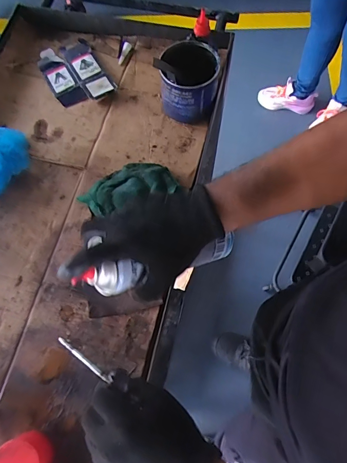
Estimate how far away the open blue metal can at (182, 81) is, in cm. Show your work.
Endpoints: (187, 39), (188, 124)
Real size: about 15.0 cm
Size in the image = sqrt((188 - 187)^2 + (124 - 39)^2) = 85 px
Focal length: about 350 px
Distance = focal length * real size / size in the image = 350 * 15.0 / 85 = 61.8 cm
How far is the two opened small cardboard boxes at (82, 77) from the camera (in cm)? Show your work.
Endpoints: (62, 46), (92, 99)
Real size: about 12.0 cm
Size in the image = sqrt((92 - 62)^2 + (99 - 46)^2) = 61 px
Distance = focal length * real size / size in the image = 350 * 12.0 / 61 = 68.9 cm
